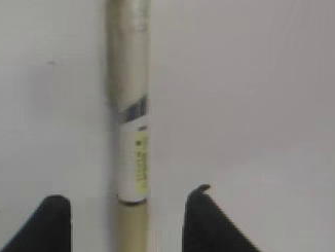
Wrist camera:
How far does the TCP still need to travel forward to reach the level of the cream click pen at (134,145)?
Roughly 6.8 centimeters
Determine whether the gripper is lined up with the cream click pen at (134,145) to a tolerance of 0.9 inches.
Yes
